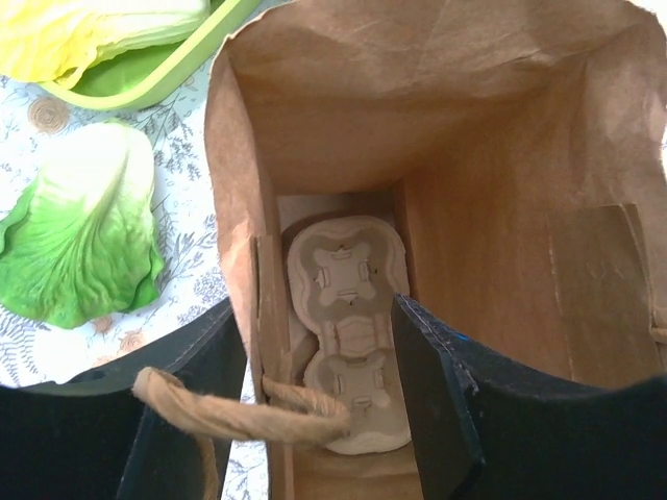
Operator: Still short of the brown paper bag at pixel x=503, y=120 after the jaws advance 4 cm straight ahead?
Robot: yes
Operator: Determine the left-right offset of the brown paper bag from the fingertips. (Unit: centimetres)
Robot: right 8.3 cm
